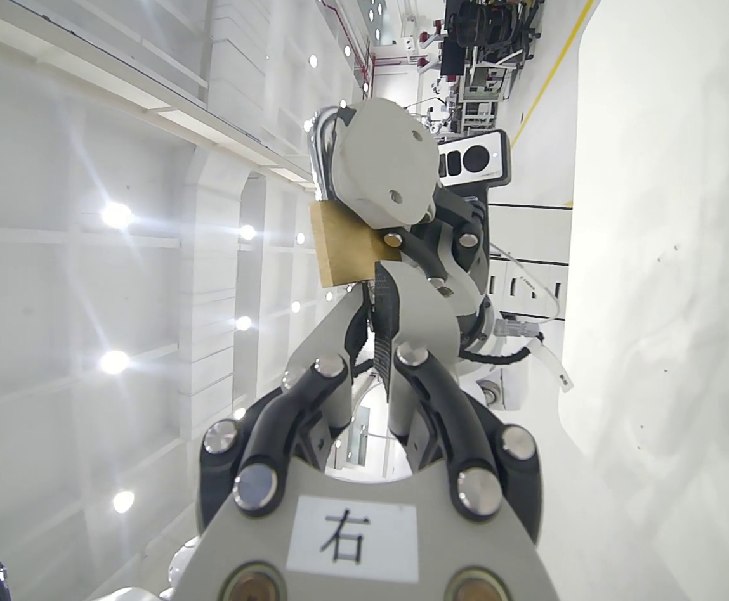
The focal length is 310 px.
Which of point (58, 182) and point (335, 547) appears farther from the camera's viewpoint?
point (58, 182)

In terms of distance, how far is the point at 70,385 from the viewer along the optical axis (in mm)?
2678

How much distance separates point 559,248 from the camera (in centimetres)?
178.4

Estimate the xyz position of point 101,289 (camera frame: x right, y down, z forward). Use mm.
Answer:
(-2569, -98, 2842)

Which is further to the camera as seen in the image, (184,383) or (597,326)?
(184,383)

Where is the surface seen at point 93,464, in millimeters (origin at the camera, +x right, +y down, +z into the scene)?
(-2782, 1708, 2974)

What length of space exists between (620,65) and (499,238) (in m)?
1.580

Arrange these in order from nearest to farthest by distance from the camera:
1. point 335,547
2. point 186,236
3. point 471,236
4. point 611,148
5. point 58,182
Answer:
point 335,547 → point 471,236 → point 611,148 → point 58,182 → point 186,236

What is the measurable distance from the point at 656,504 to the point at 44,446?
4093 mm

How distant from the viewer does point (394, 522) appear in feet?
0.218

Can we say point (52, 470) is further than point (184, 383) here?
No

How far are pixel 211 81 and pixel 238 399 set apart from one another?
4564mm

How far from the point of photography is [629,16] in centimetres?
31.5

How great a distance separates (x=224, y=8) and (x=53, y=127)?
2722mm

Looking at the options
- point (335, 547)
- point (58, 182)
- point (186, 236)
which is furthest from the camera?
point (186, 236)

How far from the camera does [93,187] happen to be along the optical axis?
2.608 m

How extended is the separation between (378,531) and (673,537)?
1.158 ft

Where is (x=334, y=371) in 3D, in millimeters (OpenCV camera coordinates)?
(-8, 23, 98)

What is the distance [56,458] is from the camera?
264.5 centimetres

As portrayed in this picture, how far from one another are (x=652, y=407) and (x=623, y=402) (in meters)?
0.052

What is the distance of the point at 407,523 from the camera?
0.217 feet

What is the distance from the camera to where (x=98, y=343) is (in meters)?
2.856

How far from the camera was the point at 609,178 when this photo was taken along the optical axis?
387 mm
